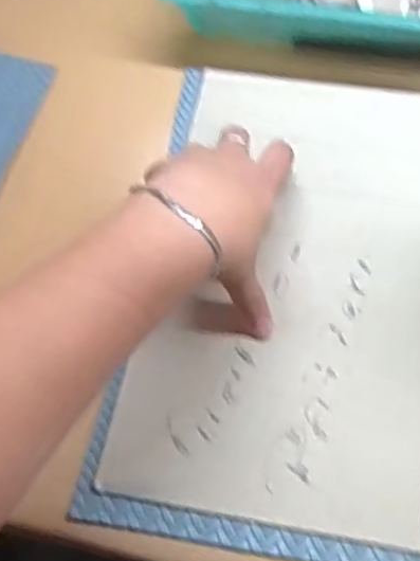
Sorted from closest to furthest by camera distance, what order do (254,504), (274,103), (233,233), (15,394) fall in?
(15,394), (233,233), (254,504), (274,103)

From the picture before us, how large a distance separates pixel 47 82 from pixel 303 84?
0.190 metres

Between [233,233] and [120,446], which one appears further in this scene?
[120,446]

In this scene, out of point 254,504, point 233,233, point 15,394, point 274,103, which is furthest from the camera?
point 274,103

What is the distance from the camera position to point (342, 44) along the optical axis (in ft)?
1.556

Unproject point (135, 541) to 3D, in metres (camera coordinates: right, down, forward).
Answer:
(-0.040, 0.143, 0.384)

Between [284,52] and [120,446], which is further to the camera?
[284,52]

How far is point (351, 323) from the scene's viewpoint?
412 mm

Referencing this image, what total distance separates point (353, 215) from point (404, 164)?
5.3 centimetres

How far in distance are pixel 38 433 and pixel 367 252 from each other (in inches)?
9.37

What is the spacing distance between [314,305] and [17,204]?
0.733 feet

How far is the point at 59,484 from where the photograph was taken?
1.250ft

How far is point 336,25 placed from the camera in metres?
0.459

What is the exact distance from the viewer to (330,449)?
386 mm

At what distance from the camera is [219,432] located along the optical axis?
0.396m

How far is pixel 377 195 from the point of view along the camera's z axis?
0.438 meters

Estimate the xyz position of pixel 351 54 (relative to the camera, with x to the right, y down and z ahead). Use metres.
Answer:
(0.107, -0.170, 0.481)

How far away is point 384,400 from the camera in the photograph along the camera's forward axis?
39.2cm

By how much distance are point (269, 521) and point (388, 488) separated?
0.069m

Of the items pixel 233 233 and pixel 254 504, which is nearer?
pixel 233 233

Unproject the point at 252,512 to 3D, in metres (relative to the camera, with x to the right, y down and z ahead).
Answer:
(0.024, 0.128, 0.379)

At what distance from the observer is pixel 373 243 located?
42.7 centimetres

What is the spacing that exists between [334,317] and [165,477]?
0.451ft
